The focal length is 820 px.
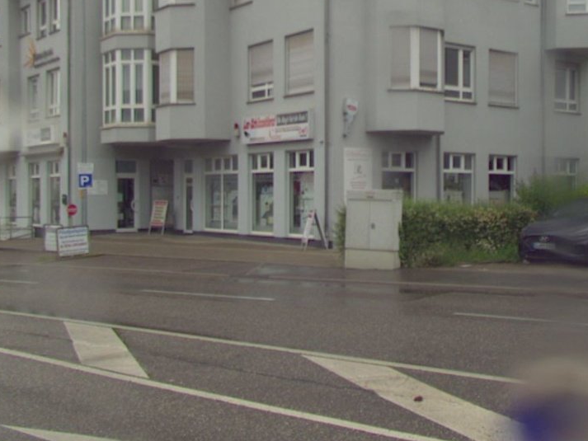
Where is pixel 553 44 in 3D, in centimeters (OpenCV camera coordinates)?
(858, -563, 2671)

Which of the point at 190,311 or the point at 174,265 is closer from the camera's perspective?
the point at 190,311

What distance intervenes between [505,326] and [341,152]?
13196 mm

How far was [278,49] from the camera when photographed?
78.3 feet

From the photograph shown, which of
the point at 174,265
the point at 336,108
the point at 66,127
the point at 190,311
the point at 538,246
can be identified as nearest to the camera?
the point at 190,311

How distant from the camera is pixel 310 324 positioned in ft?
32.5

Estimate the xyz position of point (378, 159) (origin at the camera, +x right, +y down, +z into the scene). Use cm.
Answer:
(235, -165, 2278)

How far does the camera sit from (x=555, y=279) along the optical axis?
46.5 ft

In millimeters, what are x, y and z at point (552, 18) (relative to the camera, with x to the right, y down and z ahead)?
(8563, -6481, 26749)

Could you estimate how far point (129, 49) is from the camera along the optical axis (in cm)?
2719

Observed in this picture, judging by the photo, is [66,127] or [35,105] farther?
[35,105]

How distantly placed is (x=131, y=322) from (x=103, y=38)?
1988cm

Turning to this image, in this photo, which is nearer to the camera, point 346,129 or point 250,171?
point 346,129

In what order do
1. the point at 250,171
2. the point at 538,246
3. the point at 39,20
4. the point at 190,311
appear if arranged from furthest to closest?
the point at 39,20 → the point at 250,171 → the point at 538,246 → the point at 190,311

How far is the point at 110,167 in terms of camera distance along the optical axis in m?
29.3

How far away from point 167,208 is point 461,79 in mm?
11000

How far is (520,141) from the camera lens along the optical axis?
2638 centimetres

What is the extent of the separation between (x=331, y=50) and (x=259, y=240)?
6177 mm

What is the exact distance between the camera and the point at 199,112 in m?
25.5

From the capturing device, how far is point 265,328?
380 inches

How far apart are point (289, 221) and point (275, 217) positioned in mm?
548

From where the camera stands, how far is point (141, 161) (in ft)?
98.6

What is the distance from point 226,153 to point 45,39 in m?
9.26
